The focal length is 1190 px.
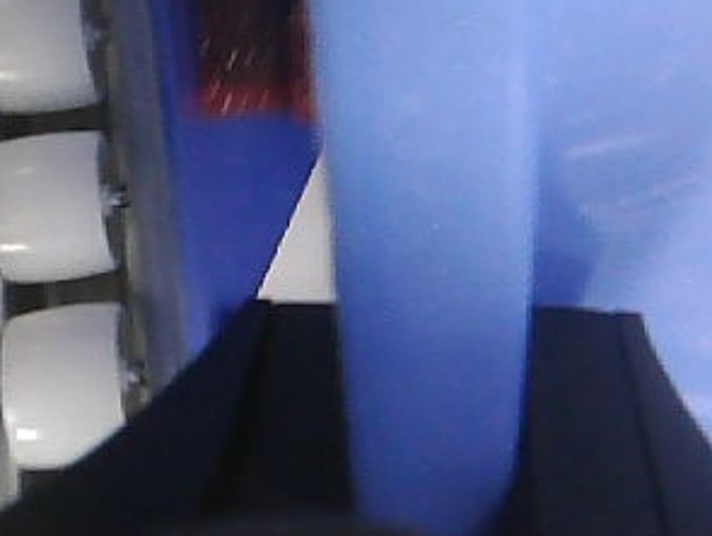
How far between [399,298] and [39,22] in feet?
0.646

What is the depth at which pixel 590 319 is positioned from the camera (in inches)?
4.12

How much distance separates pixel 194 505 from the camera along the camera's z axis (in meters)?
0.078

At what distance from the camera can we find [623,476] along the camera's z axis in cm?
8.4

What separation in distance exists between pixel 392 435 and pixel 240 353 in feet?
0.056

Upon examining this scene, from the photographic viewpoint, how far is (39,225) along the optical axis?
255 mm

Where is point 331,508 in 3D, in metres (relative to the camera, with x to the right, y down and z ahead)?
(-0.002, 0.016, 0.085)

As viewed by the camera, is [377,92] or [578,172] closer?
[377,92]

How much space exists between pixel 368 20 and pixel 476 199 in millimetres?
15

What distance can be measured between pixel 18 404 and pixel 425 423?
180mm

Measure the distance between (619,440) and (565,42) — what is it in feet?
0.274

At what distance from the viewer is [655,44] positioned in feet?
0.555

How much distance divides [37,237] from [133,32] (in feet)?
0.158

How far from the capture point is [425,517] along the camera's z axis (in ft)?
0.296

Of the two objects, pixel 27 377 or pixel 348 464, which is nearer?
pixel 348 464

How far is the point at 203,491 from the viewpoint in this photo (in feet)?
0.261

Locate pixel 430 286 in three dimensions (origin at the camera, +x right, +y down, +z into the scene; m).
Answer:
(0.005, 0.001, 0.083)

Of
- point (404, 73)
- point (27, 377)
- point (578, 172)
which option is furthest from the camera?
point (27, 377)

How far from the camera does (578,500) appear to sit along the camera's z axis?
0.082m

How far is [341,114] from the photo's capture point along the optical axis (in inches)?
3.00

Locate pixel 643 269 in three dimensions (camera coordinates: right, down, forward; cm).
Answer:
(4.5, 0.0, 18.8)

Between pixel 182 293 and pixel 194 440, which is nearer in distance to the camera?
pixel 194 440

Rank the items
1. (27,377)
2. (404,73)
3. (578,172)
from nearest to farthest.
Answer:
(404,73) → (578,172) → (27,377)
